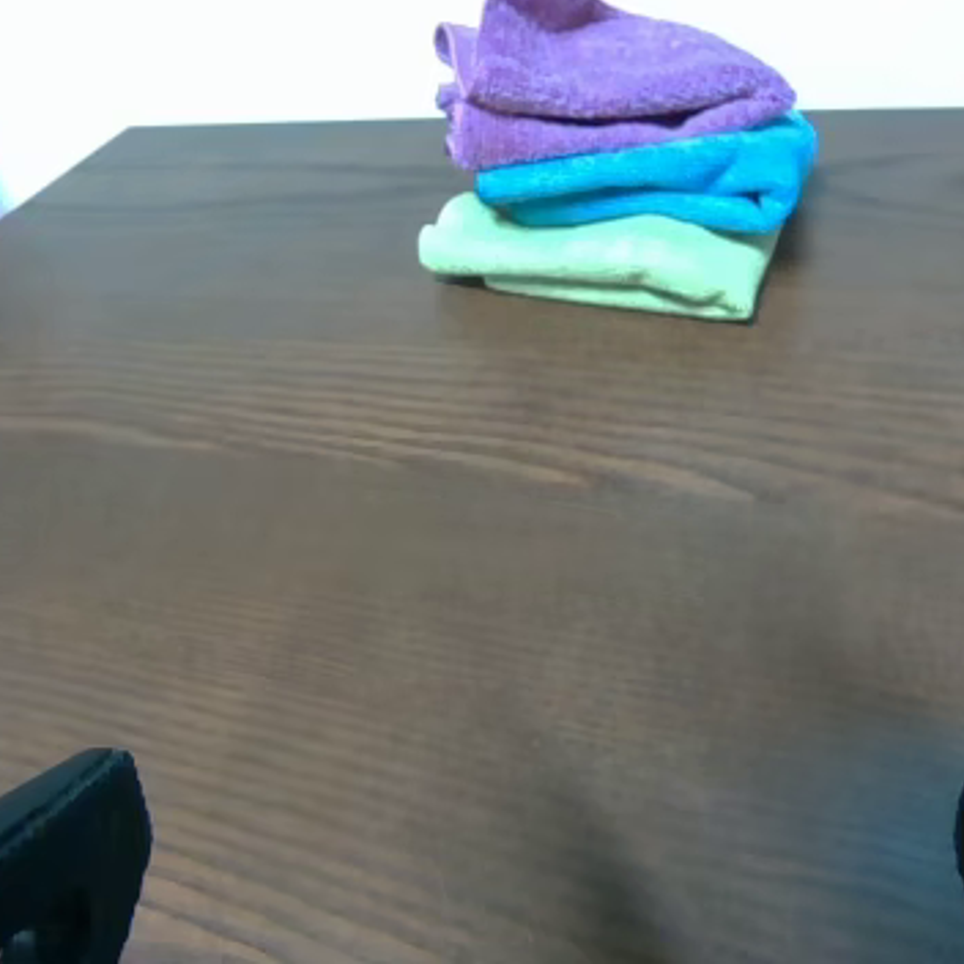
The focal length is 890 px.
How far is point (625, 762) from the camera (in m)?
0.25
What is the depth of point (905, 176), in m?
0.47
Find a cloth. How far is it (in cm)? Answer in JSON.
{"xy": [642, 264], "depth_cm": 38.4}
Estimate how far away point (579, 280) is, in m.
0.41
